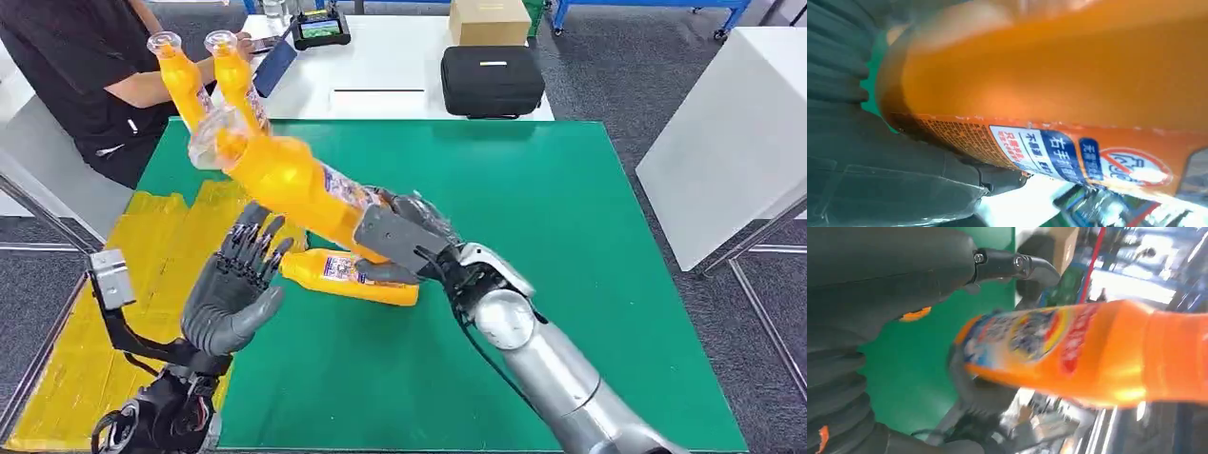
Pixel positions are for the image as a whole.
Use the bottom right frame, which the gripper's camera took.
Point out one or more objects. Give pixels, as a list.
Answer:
- held bottle [1077,350]

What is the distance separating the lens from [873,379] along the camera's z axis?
1.562ft
